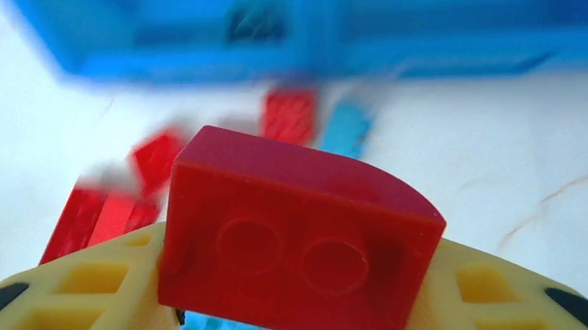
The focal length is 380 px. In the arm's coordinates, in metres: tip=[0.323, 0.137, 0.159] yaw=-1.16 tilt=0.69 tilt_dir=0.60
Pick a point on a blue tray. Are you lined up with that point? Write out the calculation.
Blue tray: pixel (261, 61)
Going straight down, the gripper lands at: (283, 245)
Gap right in the picture ≈ -0.027 m
Gap up in the picture ≈ 0.081 m
Picture right, in the arm's axes = (cos(yaw), sin(yaw)) = (cos(-1.16), sin(-1.16)) = (0.399, -0.917)
Picture up, in the arm's axes = (-sin(yaw), cos(yaw)) = (0.917, 0.399)
Move = gap right * picture right + gap up * picture up = -0.027 * (0.399, -0.917) + 0.081 * (0.917, 0.399) = (0.064, 0.057) m
New position = tip + move = (0.323, 0.137) + (0.064, 0.057) = (0.387, 0.194) m
Distance to move = sqrt(0.064^2 + 0.057^2) = 0.086 m
Lined up (within 0.02 m)? 0.086 >= 0.02, so no
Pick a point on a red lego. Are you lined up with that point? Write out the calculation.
Red lego: pixel (299, 230)
Going straight down, the gripper lands at: (283, 245)
Gap right in the picture ≈ 0.009 m
Gap up in the picture ≈ 0.007 m
Picture right, in the arm's axes = (cos(yaw), sin(yaw)) = (cos(-1.16), sin(-1.16)) = (0.399, -0.917)
Picture up, in the arm's axes = (-sin(yaw), cos(yaw)) = (0.917, 0.399)
Move = gap right * picture right + gap up * picture up = 0.009 * (0.399, -0.917) + 0.007 * (0.917, 0.399) = (0.010, -0.005) m
New position = tip + move = (0.323, 0.137) + (0.010, -0.005) = (0.333, 0.132) m
Distance to move = sqrt(0.010^2 + (-0.005)^2) = 0.011 m
Lined up (within 0.02 m)? 0.011 < 0.02, so yes
